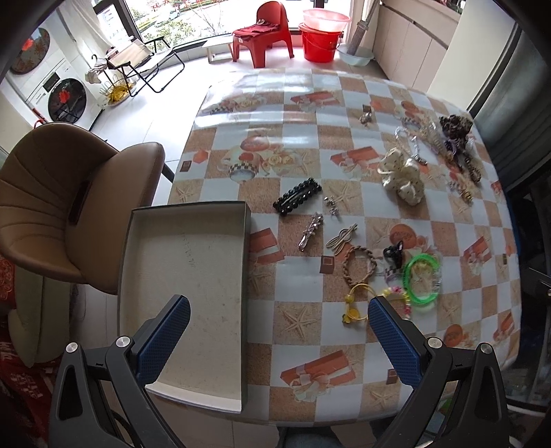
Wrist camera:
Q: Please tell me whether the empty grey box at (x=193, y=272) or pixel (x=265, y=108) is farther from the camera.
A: pixel (x=265, y=108)
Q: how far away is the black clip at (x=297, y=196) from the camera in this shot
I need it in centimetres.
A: 31.8
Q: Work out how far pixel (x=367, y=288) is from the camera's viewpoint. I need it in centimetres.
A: 27.7
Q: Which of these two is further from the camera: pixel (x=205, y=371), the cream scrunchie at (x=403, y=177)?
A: cream scrunchie at (x=403, y=177)
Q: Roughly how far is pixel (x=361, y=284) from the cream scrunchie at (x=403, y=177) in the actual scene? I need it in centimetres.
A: 18.8
